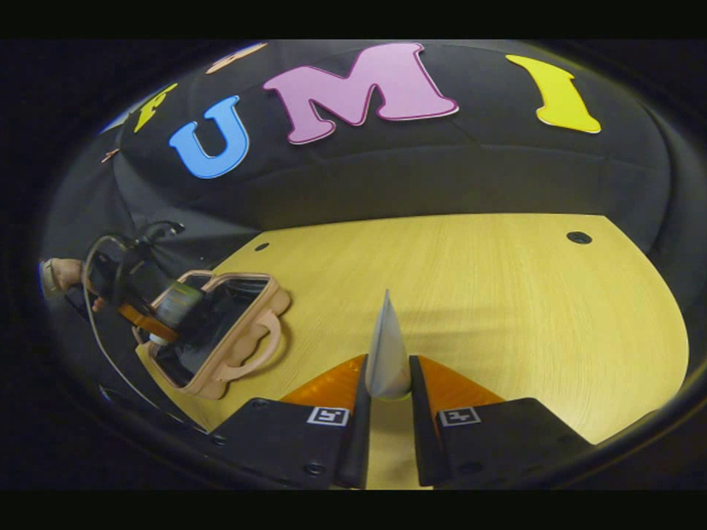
Point column 458, row 283 appears at a camera distance of 318 millimeters.
Point column 511, row 265 appears at a camera distance of 309 millimeters.
Point column 521, row 269 appears at a camera distance of 292 millimeters.
Point column 328, row 422 appears at a camera distance of 58 millimeters.
Point column 300, row 375 appears at a camera distance of 255 millimeters.
Point column 488, row 219 appears at a camera distance of 456 millimeters.
